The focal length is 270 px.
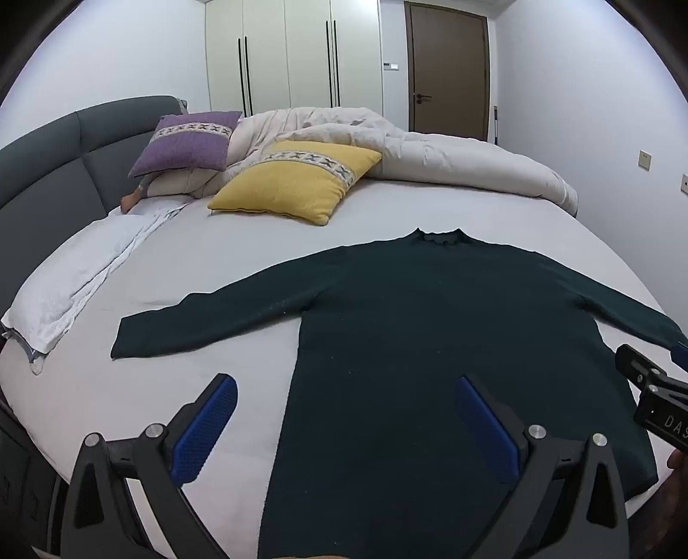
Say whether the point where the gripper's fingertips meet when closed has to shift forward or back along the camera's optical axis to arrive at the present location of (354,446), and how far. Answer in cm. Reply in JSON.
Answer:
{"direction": "forward", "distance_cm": 7.0}

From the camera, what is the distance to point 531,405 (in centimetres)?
19.7

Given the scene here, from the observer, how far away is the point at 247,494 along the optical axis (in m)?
0.178

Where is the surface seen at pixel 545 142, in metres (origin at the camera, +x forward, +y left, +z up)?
(1.206, -1.422, 1.079)

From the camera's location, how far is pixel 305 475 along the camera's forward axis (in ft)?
0.602

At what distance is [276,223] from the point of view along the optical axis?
60.0cm

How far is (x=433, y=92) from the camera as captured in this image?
1.760 metres

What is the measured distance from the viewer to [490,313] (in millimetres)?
302

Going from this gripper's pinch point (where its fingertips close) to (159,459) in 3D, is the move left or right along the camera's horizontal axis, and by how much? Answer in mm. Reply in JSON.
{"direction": "left", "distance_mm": 56}

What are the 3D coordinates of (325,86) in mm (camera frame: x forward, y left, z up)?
(1643, 159, 1715)

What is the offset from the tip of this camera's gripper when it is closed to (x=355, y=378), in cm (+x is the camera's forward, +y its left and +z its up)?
(12.6, -1.1, -5.0)

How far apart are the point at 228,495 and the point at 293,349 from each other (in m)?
0.191

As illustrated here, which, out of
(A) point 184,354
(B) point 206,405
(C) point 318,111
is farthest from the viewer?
(C) point 318,111

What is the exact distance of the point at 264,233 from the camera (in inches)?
22.29

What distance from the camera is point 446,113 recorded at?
1868mm

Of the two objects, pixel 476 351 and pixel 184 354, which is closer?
pixel 476 351

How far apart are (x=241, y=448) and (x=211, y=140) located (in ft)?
3.166

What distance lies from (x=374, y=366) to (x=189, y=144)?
948 millimetres

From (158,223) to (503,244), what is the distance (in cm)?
105.0

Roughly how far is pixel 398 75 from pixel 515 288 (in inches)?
93.05

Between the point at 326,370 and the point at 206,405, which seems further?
the point at 326,370

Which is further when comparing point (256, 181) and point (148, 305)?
point (256, 181)

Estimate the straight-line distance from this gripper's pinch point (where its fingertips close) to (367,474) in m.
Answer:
0.122

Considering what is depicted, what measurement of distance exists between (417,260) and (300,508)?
37.6 centimetres

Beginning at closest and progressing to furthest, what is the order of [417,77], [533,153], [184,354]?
[184,354], [533,153], [417,77]

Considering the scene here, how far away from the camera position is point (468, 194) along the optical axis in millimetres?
683

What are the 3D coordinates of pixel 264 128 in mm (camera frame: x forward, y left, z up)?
(908, 342, 706)
